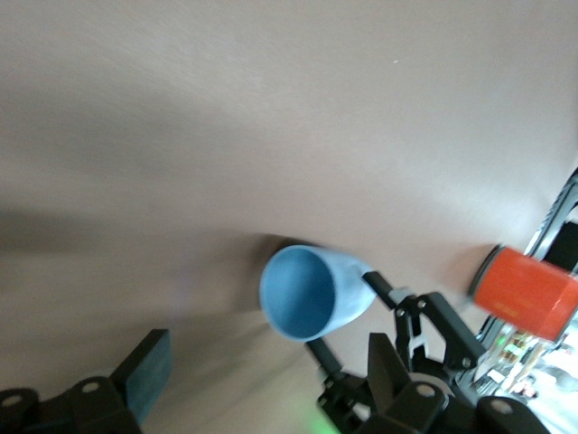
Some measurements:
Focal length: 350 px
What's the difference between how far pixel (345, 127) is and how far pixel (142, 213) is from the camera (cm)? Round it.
That's about 9 centimetres.
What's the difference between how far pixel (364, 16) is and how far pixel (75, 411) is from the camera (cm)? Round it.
That's about 17 centimetres.
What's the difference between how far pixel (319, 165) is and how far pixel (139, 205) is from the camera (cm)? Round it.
That's about 10 centimetres.
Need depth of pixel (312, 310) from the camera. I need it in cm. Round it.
Somewhere near 35 centimetres.
